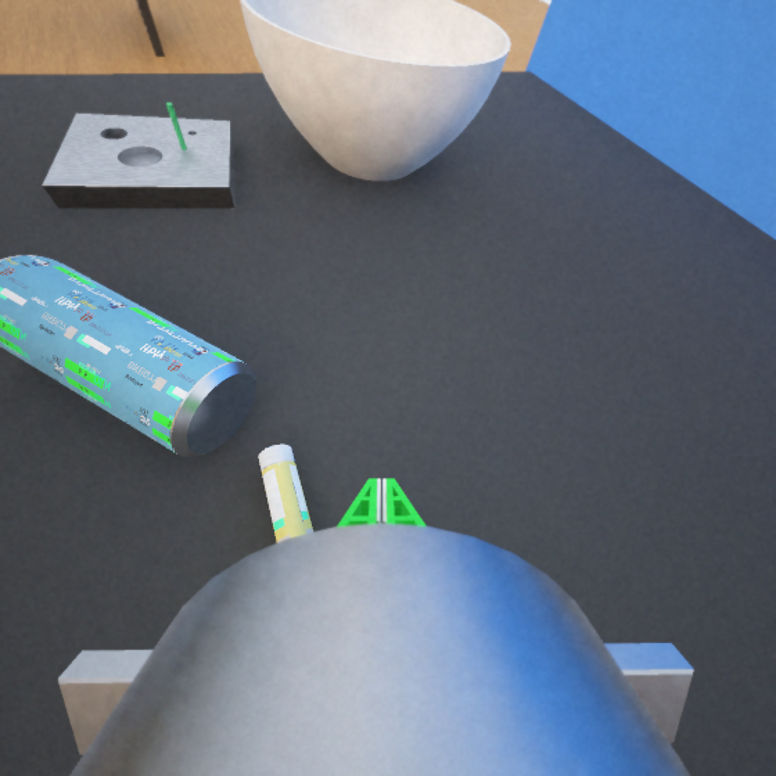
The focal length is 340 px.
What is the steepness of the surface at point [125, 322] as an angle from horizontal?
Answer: 17 degrees
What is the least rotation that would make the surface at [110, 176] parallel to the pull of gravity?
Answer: 90 degrees
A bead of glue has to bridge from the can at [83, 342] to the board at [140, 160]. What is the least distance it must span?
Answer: 11.0 cm
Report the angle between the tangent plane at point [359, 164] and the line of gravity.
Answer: 41 degrees
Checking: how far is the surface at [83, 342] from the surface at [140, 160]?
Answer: 23.4 cm
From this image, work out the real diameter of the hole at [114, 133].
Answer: 2.1 cm
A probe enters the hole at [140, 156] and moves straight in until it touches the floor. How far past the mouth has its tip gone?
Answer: 0.5 cm
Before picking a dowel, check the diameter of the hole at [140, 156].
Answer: 3.3 cm
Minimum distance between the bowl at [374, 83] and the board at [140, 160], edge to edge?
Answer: 5.6 cm
